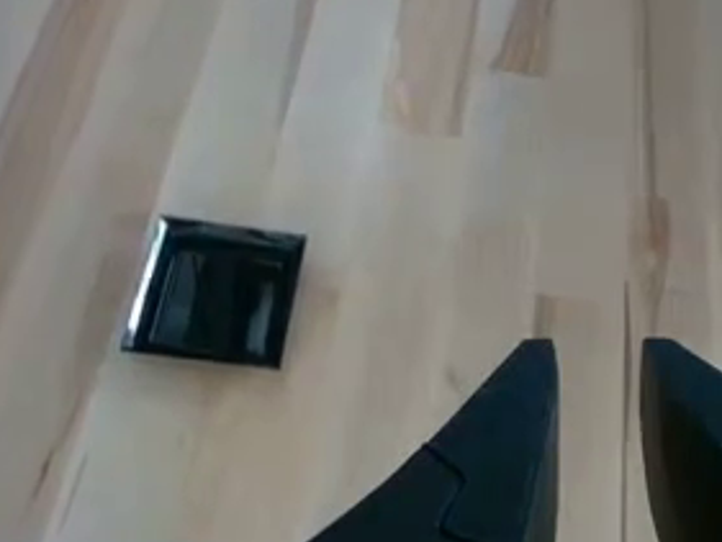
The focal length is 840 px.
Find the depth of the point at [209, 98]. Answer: 42.9 centimeters.
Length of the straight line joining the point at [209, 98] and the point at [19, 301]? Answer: 12.7 centimeters.
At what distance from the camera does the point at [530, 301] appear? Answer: 38.4 centimeters.
